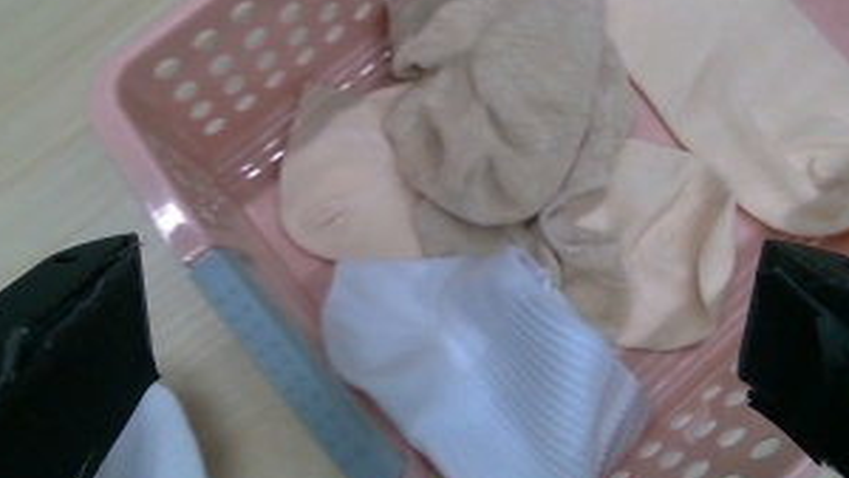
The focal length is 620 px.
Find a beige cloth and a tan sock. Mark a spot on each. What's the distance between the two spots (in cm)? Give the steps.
Beige cloth: pixel (765, 103), depth ≈ 25.3 cm
Tan sock: pixel (349, 202), depth ≈ 24.9 cm
Difference across the image ≈ 17.7 cm
Depth difference = 25.3 - 24.9 = 0.4 cm
Straight-line distance = sqrt(difference across the image^2 + depth difference^2) = sqrt(17.7^2 + 0.4^2) = 17.7 cm
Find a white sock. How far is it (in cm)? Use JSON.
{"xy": [459, 340], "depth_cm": 20.8}
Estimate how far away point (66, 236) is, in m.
0.257
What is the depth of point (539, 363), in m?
0.186
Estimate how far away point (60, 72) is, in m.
0.272
